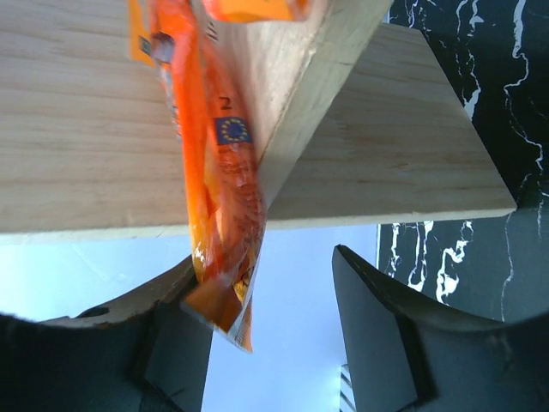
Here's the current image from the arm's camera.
<question>What's the camera-distance offset of the spot at pixel (33, 290) beyond the spot at pixel (393, 90) in centimeters? Digits only.</question>
<answer>7.4</answer>
<question>Tell me the distance from the camera to the spot at pixel (511, 93). (Unit: centimeters) Digits only.</question>
<answer>24.8</answer>
<question>From this vantage point, how far off is the spot at pixel (286, 146) in centimeters? Digits only.</question>
<answer>12.0</answer>
<question>Less than 10 cm between the lens and the spot at pixel (177, 142)?</question>
<answer>no</answer>
